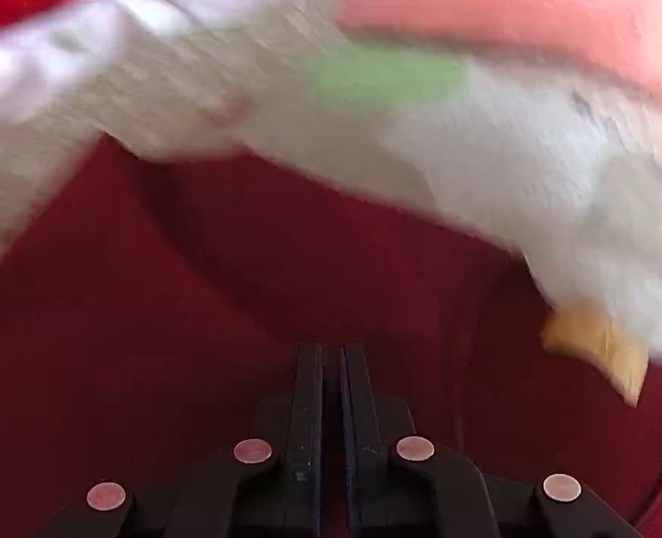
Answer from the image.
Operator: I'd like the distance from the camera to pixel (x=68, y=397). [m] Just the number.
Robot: 0.116
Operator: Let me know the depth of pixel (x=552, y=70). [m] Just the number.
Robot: 0.249
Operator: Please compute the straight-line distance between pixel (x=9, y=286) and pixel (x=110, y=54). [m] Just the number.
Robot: 0.176
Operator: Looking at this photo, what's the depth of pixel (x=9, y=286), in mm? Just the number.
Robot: 133
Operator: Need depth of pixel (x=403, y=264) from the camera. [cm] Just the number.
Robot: 15.7
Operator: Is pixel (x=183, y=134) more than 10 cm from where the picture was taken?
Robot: yes
